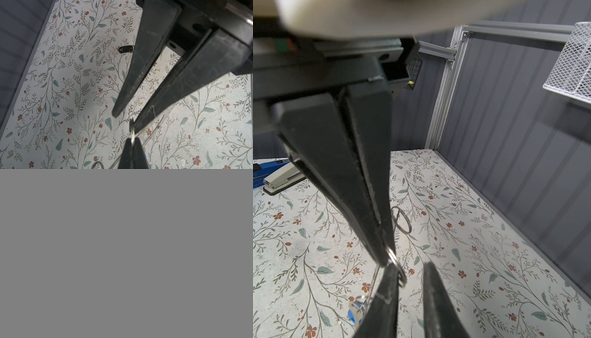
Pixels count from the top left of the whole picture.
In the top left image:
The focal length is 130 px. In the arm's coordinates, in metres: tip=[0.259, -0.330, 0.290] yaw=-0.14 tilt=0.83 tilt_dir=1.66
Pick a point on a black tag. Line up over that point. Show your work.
Black tag: pixel (125, 49)
Going straight down, the gripper lands at: (155, 126)
Offset right in the image ≈ -0.081 m
Offset up in the image ≈ 0.216 m
Image right, in the arm's axes = (cos(yaw), sin(yaw)) = (cos(-0.14), sin(-0.14)) = (0.990, -0.140)
Image up, in the arm's axes = (-sin(yaw), cos(yaw)) = (0.140, 0.990)
Move = offset right · image right + offset up · image up = -0.081 · (0.990, -0.140) + 0.216 · (0.140, 0.990) = (-0.050, 0.225) m
New position = tip + move = (0.259, -0.330) + (-0.050, 0.225) = (0.209, -0.105) m
Length of the move = √((-0.050)² + 0.225²) = 0.230 m
Lined up before moving (within 0.02 m)? 0.230 ≥ 0.02, so no
